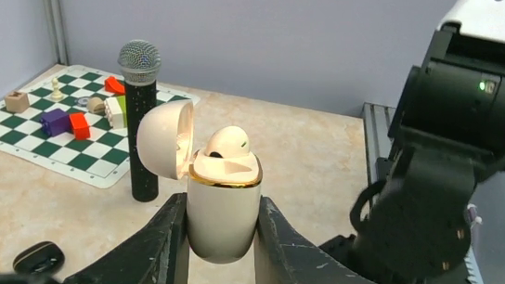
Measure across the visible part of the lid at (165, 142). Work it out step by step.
True size ≈ 2.2 cm
Endpoints: (165, 103), (165, 176)
Apparent size = 176 − 103 = 73 px
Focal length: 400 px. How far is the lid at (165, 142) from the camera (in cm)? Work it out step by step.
Distance = focal length × true size / apparent size = 400 × 2.2 / 73 = 12.1 cm
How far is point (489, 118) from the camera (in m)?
0.26
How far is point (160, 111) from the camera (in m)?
0.12
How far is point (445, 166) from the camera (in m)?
0.25
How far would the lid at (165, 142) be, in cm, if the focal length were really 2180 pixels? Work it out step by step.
Distance = focal length × true size / apparent size = 2180 × 2.2 / 73 = 65.7 cm
